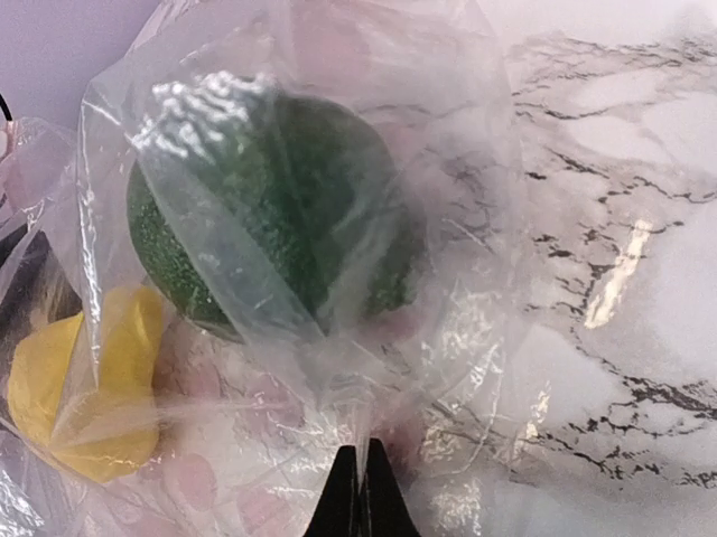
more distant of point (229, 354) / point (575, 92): Point (229, 354).
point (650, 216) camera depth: 72 millimetres.
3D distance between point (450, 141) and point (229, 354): 106 millimetres.
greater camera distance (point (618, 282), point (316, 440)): Point (316, 440).
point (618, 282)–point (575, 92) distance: 55 millimetres.
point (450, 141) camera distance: 108 millimetres.
